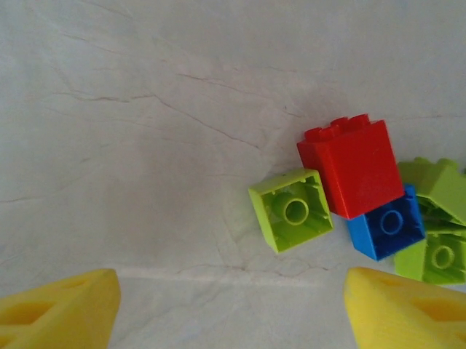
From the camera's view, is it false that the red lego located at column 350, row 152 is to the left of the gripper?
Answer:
yes
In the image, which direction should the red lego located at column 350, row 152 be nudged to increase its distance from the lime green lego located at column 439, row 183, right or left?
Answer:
left
